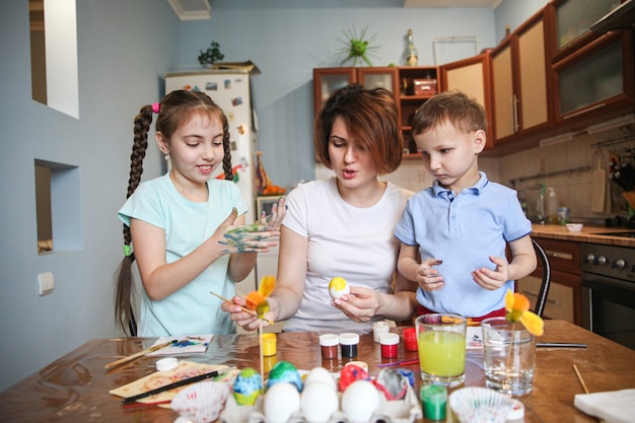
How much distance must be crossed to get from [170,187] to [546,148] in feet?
11.5

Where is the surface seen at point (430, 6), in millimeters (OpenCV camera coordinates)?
(1200, -2174, 4887)

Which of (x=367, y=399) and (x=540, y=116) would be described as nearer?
(x=367, y=399)

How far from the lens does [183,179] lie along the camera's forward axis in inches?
58.8

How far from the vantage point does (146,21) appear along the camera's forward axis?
3684mm

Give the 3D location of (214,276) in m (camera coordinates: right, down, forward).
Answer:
(-0.33, 0.21, 1.49)

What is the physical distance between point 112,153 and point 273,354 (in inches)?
90.1

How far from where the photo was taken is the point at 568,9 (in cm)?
297

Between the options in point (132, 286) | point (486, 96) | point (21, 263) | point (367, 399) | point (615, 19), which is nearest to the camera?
point (367, 399)

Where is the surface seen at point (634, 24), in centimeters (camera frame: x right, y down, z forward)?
(159, -93, 231)

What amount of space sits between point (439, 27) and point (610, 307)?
3.53 m

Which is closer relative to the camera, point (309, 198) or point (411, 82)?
point (309, 198)

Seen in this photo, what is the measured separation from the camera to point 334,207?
64.1 inches

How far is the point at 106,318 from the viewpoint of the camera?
104 inches

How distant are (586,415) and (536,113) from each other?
3.15 m

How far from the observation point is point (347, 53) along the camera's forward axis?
4.82 meters

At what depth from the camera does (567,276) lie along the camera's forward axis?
2.69 metres

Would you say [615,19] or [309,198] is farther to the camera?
[615,19]

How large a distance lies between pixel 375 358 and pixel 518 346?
0.30 m

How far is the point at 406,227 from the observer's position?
4.83 ft

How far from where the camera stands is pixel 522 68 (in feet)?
11.7

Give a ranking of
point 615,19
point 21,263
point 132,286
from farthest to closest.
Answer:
point 615,19 → point 21,263 → point 132,286

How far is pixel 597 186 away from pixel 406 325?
2.42 meters
